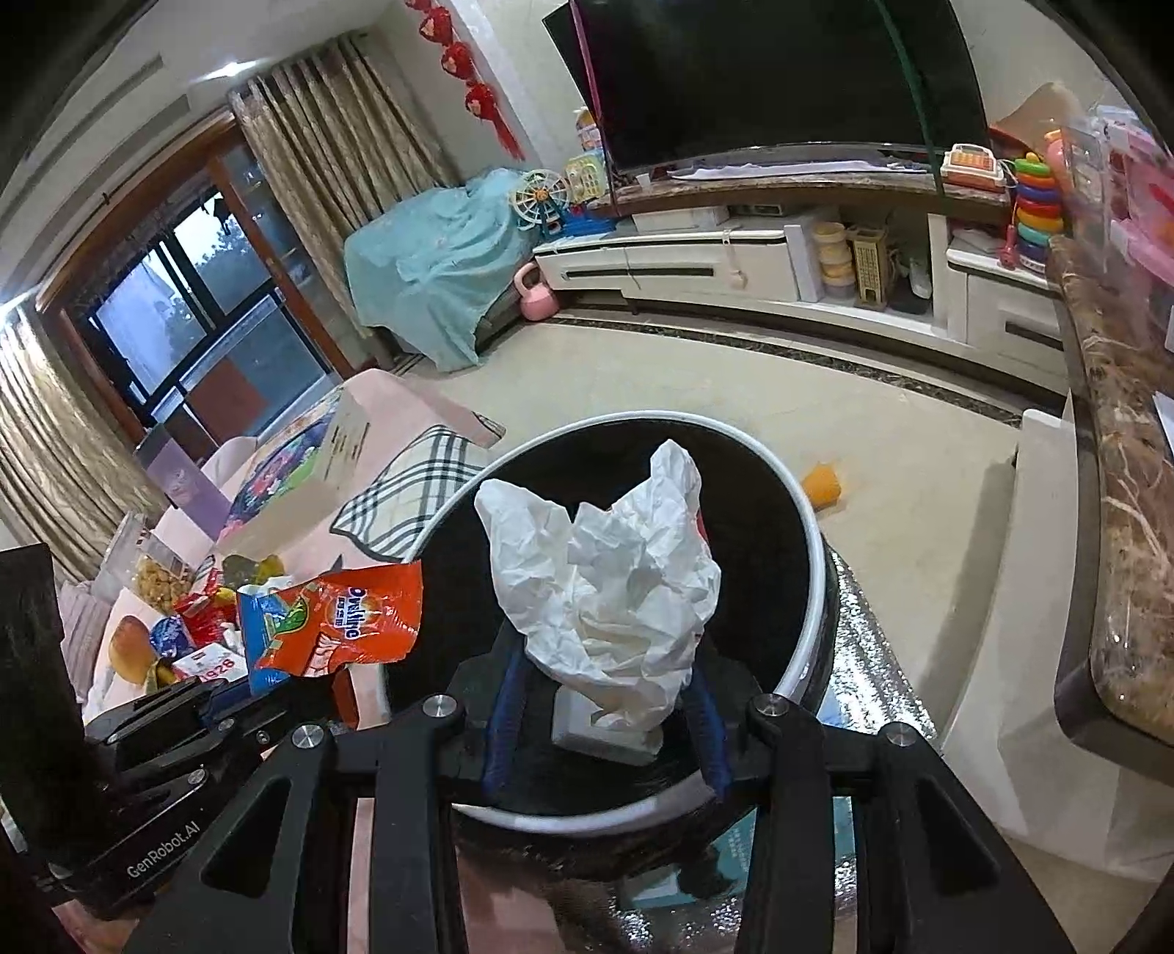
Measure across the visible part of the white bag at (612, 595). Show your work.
Real size: about 5.0 cm
Endpoints: (509, 618), (719, 572)
Size in pixels = sqrt((719 - 509)^2 + (618 - 572)^2) = 215 px
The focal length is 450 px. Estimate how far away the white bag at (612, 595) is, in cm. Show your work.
Depth = focal length * real size / size in pixels = 450 * 5.0 / 215 = 10.5 cm
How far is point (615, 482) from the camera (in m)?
0.251
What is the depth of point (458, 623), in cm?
22.7
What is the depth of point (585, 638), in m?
0.093
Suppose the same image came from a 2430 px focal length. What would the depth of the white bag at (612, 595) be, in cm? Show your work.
Depth = focal length * real size / size in pixels = 2430 * 5.0 / 215 = 56.5 cm
